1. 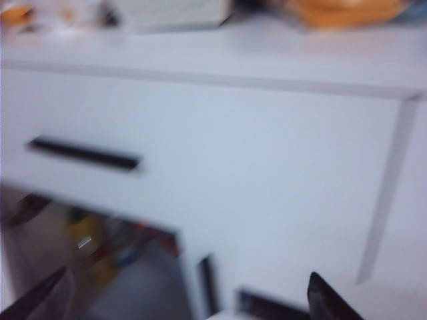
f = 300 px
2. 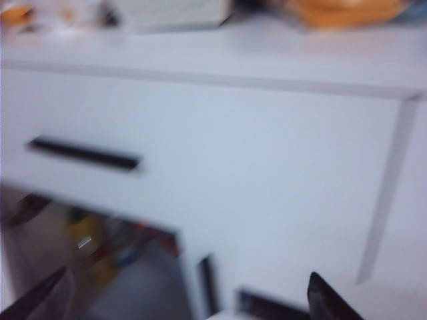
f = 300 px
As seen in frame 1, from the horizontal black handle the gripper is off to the right.
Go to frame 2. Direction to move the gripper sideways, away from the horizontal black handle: right.
